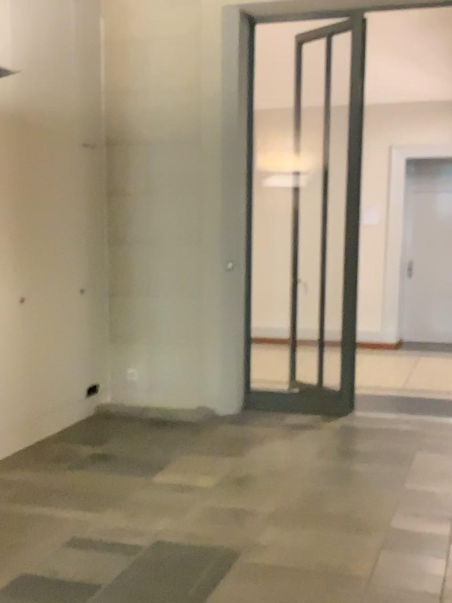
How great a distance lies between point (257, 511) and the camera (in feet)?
14.5

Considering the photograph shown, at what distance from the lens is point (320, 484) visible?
16.1 feet

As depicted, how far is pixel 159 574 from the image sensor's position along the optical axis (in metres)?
3.62

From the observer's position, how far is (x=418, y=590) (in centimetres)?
348

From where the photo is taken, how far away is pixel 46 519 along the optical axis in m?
4.25

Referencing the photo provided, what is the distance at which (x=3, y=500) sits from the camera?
452cm
